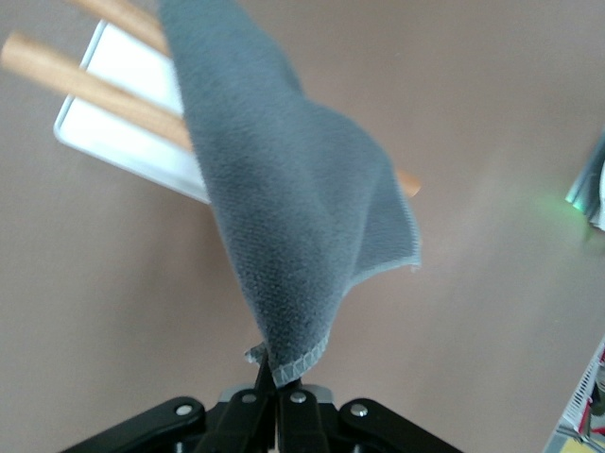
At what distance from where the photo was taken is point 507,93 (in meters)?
0.417

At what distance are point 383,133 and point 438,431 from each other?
0.405m

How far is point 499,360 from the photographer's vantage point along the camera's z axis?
0.511 meters

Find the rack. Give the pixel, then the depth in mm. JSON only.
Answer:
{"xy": [113, 132], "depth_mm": 271}

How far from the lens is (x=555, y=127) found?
458 mm

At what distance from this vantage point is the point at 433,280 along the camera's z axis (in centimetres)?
43.2

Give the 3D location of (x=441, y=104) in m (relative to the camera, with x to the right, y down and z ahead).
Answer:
(0.144, -0.134, 0.386)

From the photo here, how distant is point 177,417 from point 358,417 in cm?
5.2

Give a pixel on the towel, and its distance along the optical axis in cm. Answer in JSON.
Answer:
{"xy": [284, 208], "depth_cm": 14.8}

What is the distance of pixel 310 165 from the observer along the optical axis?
0.169m

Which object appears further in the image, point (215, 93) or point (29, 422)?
point (29, 422)

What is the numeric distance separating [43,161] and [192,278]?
142 millimetres

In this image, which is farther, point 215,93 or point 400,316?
point 400,316

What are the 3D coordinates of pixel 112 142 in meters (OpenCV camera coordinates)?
(-0.145, -0.066, 0.272)

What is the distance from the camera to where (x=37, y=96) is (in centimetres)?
25.5

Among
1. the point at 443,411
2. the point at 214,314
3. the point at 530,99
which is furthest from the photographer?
the point at 443,411

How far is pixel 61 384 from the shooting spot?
11.76 inches

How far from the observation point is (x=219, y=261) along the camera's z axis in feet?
1.079

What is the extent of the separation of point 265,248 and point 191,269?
0.201 metres
